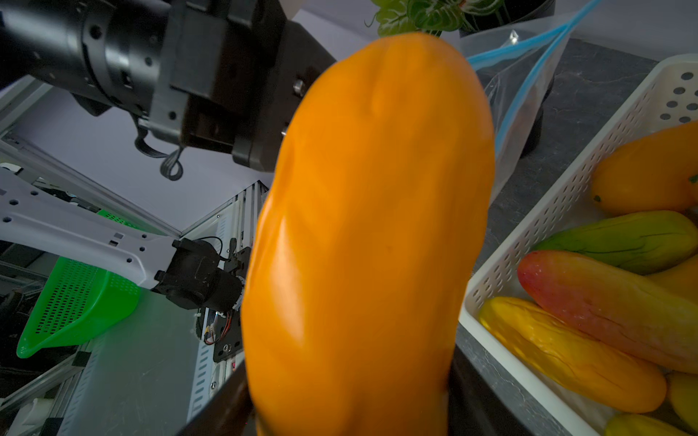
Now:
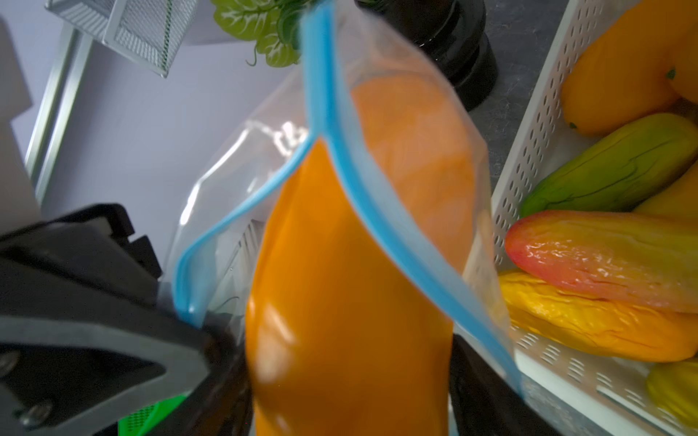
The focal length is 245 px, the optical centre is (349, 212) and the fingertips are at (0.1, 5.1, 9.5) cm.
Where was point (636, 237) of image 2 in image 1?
[639, 286]
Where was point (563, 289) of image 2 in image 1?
[558, 321]
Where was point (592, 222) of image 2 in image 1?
[604, 266]
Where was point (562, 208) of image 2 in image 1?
[576, 252]
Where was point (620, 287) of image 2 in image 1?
[615, 325]
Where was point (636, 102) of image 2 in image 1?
[656, 197]
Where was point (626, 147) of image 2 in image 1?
[639, 226]
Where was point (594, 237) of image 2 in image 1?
[603, 277]
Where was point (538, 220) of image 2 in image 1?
[555, 253]
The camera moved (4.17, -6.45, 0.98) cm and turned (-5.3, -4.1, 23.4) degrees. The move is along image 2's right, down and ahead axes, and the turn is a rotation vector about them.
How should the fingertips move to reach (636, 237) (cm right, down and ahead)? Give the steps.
In image 1: (639, 286)
Lens distortion: small
Without the rotation = (639, 286) rotated by (5.3, 4.1, -23.4) degrees = (686, 133)
Shift in y = 133 − 237 = -104 px
Pixels from centre = 133 − 212 = -79 px
Depth = (focal length × move down − pixels from centre × move ahead) / shift = (245 × (-6.45) − (-79) × 0.98) / (-104) = (-1580.25 − (-77.42)) / (-104) = -1502.83 / (-104) = 14.5 cm
Right of the camera = (x − centre x) × depth / focal length = (636 − 349) × 14.5 / 245 = 17.0 cm
Down from the camera = (y − centre y) × depth / focal length = (237 − 212) × 14.5 / 245 = 1.5 cm
Offset = (right, down, depth) − fingertips = (17.0, 1.5, 14.5) − (0.1, 5.1, 9.5) = (16.9, -3.6, 5.0) cm
If I closed now, would that point be between the fingertips? no
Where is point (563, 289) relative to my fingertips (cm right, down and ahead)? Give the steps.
In image 1: (558, 321)
Lens distortion: small
Without the rotation = (558, 321) rotated by (5.3, 4.1, -23.4) degrees = (609, 204)
Shift in y = 204 − 289 = -85 px
Pixels from centre = 204 − 212 = -8 px
Depth = (focal length × move down − pixels from centre × move ahead) / shift = (245 × (-6.45) − (-8) × 0.98) / (-85) = (-1580.25 − (-7.84)) / (-85) = -1572.41 / (-85) = 18.5 cm
Right of the camera ≈ 16.2 cm
Down from the camera ≈ 5.5 cm
Offset = (right, down, depth) − fingertips = (16.2, 5.5, 18.5) − (0.1, 5.1, 9.5) = (16.1, 0.4, 9.0) cm
If I closed now, would that point be between the fingertips? no
